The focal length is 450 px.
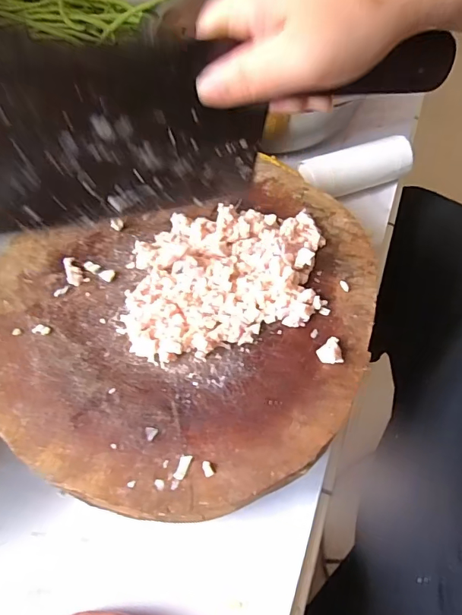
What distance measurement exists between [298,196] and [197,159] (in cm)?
15.4

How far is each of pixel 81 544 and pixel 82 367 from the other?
0.137 m

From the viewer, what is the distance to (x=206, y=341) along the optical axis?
305 mm

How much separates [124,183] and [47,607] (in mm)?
296

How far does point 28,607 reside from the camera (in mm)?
315

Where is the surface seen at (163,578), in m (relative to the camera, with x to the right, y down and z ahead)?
(-0.049, 0.197, 0.324)

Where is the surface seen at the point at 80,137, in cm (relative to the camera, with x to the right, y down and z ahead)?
(-7.6, -8.6, 22.6)

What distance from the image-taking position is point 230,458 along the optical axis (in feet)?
0.913

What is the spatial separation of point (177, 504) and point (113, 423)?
0.066 metres

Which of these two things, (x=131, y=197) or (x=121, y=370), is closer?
(x=131, y=197)

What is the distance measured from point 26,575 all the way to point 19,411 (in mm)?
131

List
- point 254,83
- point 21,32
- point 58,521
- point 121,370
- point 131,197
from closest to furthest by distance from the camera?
point 21,32 → point 254,83 → point 131,197 → point 121,370 → point 58,521

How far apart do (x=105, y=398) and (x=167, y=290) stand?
0.089 metres

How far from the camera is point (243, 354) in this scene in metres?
0.315

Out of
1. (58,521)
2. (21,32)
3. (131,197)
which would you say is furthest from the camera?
(58,521)

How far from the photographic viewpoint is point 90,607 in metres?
0.311

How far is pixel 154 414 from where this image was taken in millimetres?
294

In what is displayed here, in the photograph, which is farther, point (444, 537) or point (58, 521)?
point (58, 521)

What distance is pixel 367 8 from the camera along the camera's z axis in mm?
186

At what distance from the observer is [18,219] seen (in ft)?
0.837

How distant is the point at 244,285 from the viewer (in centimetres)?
33.3

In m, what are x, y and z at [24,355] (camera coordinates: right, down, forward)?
(-0.147, 0.034, 0.318)
